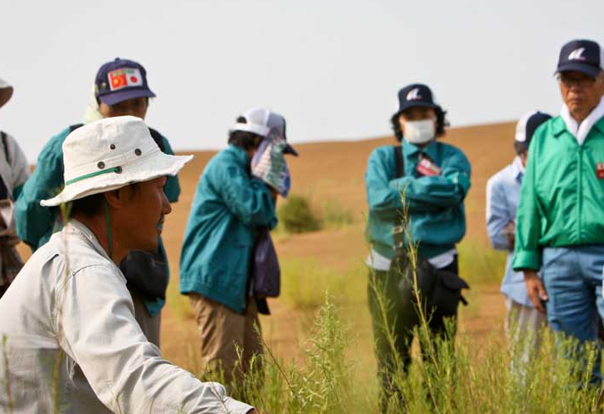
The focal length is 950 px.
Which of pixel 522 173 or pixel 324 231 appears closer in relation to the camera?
pixel 522 173

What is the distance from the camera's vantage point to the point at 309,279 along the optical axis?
1281 cm

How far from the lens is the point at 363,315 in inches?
219

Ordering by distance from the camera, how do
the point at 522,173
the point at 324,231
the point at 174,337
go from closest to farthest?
the point at 522,173, the point at 174,337, the point at 324,231

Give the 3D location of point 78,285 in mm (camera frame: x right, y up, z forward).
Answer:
(-556, -196, 2393)

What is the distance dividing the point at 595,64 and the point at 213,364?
2537 mm

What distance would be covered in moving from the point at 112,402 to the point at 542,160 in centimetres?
343

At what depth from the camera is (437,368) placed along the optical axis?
381 cm

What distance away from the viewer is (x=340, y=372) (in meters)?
2.93

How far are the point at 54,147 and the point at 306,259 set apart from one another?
11.6 meters

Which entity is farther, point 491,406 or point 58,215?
point 58,215

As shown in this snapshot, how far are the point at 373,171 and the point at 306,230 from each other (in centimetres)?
2044

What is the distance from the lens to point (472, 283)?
564 inches

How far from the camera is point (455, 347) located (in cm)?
415

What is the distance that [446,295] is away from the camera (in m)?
5.49

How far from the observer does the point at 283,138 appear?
5885 millimetres

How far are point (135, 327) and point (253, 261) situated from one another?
10.9 feet

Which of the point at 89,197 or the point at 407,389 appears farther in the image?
the point at 407,389

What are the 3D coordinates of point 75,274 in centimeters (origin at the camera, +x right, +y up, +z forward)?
(-57, -17, 242)

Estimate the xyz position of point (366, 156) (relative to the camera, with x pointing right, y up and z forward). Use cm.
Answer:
(496, 387, 7304)

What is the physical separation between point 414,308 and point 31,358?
125 inches

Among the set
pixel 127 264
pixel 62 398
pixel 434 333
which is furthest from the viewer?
pixel 434 333

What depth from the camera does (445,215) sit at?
5.69 m
